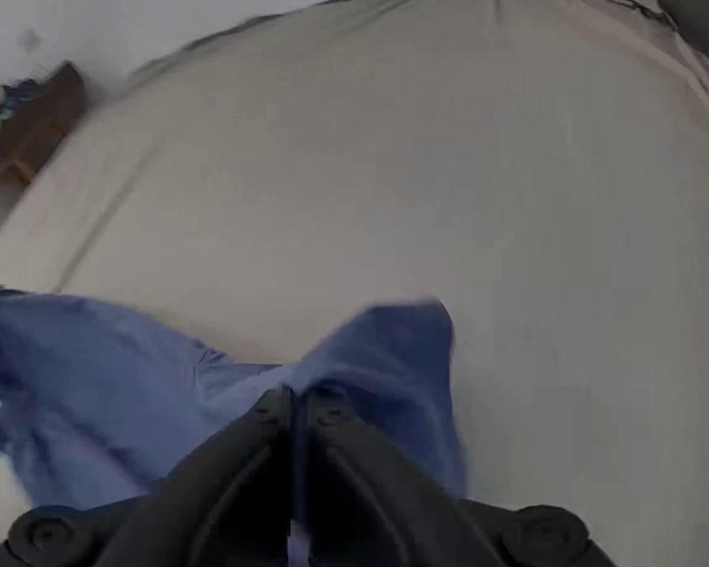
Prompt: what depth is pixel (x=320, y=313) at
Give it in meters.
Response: about 0.321 meters

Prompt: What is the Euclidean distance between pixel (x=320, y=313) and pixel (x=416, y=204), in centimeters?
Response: about 14.9 centimeters

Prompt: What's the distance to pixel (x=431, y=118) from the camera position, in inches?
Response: about 16.7 inches

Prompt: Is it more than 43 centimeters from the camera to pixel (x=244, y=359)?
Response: no

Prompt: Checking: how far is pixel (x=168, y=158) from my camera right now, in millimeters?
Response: about 562 millimeters

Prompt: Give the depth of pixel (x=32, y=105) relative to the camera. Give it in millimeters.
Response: about 935 millimeters

